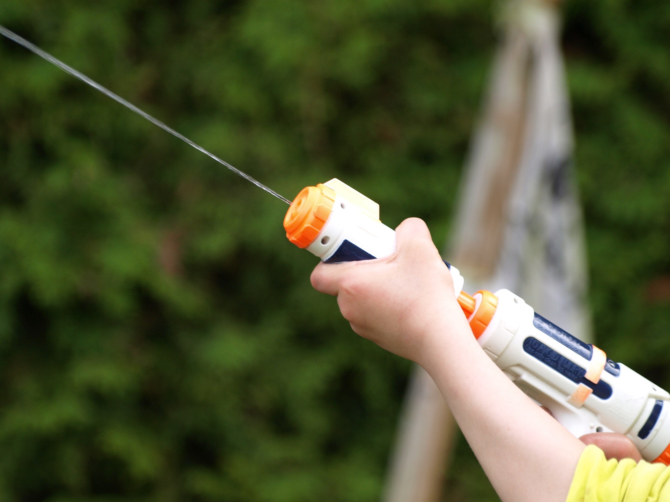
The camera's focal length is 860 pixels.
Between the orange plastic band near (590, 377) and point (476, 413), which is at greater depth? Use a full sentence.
Out of the orange plastic band near (590, 377) and point (476, 413), the one further from the camera is the orange plastic band near (590, 377).
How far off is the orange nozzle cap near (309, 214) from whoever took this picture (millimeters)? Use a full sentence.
Relative to the camera, the orange nozzle cap near (309, 214) sits at a depth of 537 millimetres.
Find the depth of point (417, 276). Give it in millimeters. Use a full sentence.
In this image, the depth of point (417, 276) is roughly 525 millimetres.
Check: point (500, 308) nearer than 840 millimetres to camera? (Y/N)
Y
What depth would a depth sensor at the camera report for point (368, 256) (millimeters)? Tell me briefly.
The distance from the camera to point (368, 256) is 540 millimetres.
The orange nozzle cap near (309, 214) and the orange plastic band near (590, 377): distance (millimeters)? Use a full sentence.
In the real scene, the orange nozzle cap near (309, 214) and the orange plastic band near (590, 377) are separated by 215 millimetres, point to point.
